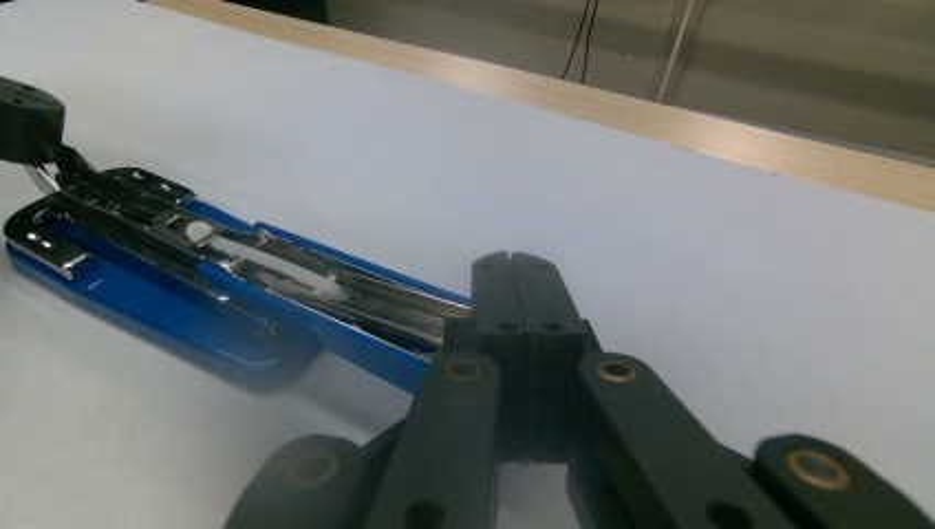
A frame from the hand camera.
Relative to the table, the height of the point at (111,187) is 1.2 inches.
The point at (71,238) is 0.6 inches above the table.
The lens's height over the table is 5.2 inches.
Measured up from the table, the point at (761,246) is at 0.0 inches.
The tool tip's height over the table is 1.9 inches.
